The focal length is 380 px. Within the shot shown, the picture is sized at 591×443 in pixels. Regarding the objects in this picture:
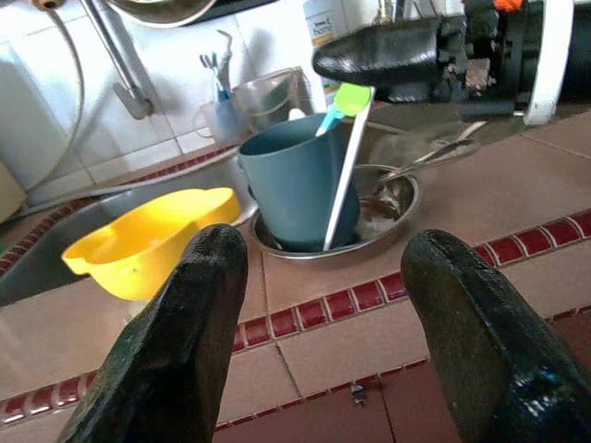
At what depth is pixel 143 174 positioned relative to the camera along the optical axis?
0.710 meters

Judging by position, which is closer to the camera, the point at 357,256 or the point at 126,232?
the point at 357,256

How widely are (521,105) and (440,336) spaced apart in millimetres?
150

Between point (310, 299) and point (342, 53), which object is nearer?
point (342, 53)

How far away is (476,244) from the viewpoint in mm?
258

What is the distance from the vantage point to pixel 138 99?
2.132ft

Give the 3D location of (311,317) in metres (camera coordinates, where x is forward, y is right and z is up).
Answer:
(0.250, 0.009, -0.066)

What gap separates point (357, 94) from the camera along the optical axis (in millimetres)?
239

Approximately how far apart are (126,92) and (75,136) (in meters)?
0.165

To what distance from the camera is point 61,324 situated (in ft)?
1.084

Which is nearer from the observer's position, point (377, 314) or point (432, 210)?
point (377, 314)

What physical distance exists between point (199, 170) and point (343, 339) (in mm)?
497

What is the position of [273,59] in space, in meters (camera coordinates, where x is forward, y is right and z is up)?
(0.701, -0.045, 0.300)

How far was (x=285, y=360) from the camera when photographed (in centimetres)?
25.8

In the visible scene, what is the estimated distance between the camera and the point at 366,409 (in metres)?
0.392

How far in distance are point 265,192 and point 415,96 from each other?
12.3 centimetres

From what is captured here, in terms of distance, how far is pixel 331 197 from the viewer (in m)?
0.265

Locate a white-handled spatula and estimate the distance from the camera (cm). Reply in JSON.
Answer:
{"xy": [348, 173], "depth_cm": 25.9}
